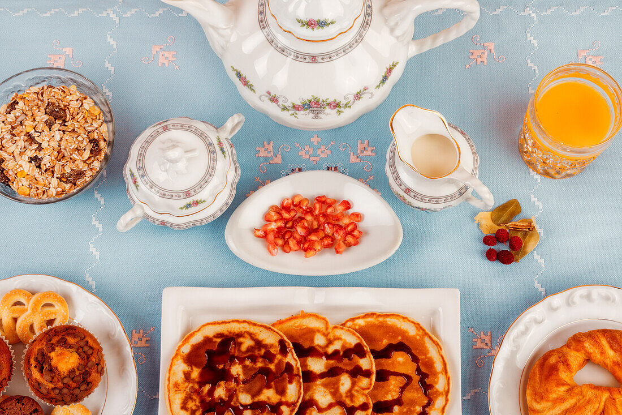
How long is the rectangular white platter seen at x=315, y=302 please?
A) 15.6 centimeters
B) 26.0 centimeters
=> B
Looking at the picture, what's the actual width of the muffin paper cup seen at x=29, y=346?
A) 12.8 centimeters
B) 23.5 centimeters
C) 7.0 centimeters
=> C
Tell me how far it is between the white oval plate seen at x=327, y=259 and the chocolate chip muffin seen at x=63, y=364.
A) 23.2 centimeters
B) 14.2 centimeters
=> A
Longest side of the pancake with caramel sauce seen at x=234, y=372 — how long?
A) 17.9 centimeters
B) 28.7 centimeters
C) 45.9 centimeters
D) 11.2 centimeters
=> D
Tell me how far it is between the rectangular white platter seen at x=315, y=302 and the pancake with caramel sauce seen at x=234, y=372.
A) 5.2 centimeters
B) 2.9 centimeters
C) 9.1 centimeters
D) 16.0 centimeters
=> C
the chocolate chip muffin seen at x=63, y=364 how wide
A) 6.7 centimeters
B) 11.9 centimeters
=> A
